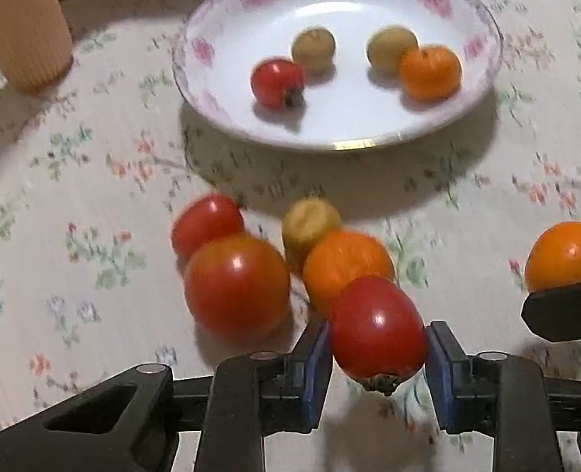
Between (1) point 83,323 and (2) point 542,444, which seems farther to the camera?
(1) point 83,323

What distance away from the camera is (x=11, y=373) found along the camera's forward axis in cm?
20.8

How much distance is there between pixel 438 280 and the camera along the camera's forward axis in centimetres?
21.3

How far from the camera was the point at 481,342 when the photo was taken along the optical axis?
7.67 inches

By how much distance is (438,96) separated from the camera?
25.0 cm

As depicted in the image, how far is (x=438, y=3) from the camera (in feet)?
0.943

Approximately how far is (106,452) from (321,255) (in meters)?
0.136

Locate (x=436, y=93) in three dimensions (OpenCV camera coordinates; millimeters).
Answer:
(73, -72, 248)

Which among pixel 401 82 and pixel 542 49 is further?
pixel 542 49

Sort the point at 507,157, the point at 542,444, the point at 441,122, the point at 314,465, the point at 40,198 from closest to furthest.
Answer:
the point at 542,444 < the point at 314,465 < the point at 441,122 < the point at 507,157 < the point at 40,198

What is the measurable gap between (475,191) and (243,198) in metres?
0.111

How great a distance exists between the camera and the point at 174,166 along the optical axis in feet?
0.870

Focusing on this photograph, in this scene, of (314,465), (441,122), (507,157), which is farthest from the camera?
(507,157)

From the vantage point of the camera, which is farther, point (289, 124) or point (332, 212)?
point (289, 124)

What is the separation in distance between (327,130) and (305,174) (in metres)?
0.026

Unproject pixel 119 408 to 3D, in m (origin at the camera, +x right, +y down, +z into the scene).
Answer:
(-0.032, 0.031, 0.089)

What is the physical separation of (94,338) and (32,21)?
0.207m

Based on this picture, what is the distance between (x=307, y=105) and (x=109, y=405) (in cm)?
21.2

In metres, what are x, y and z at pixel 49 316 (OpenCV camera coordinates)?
(-0.114, 0.038, 0.223)

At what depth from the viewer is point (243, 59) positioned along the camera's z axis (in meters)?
0.294

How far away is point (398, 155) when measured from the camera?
251 mm

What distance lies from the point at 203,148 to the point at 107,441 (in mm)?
213

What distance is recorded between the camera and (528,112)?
25.8cm
